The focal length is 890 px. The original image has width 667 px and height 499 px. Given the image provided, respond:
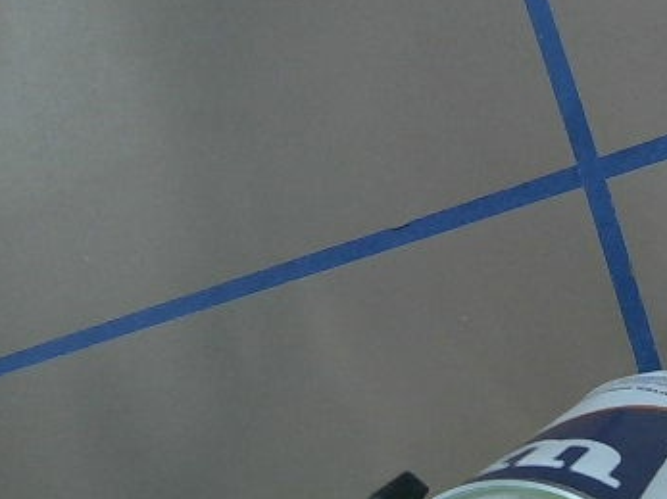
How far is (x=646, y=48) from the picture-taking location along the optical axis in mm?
367

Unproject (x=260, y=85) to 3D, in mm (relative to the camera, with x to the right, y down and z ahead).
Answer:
(-37, -84, 457)

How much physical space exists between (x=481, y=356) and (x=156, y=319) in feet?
0.60

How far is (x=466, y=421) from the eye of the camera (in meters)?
0.41

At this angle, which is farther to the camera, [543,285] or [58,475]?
[58,475]

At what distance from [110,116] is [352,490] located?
241mm

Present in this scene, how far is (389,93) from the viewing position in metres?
0.42

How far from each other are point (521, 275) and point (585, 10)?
0.12 m

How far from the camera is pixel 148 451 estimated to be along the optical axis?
0.49 metres

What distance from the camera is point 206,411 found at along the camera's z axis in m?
0.48

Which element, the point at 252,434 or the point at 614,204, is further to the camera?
the point at 252,434

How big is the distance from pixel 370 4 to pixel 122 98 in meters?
0.15

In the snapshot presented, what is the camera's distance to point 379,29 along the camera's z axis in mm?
425

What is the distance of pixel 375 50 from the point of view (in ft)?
1.40

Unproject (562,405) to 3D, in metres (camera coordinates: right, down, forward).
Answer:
(0.102, 0.070, 0.387)

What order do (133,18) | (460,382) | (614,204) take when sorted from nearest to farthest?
(614,204)
(460,382)
(133,18)

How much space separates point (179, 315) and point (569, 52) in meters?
0.24

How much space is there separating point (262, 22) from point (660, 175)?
213 millimetres

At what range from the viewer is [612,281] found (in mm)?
376

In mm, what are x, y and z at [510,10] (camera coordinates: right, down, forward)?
(80, -108, 395)

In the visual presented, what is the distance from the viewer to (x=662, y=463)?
241 millimetres

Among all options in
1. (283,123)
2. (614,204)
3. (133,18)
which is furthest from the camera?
(133,18)

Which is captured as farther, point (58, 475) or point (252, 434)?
point (58, 475)
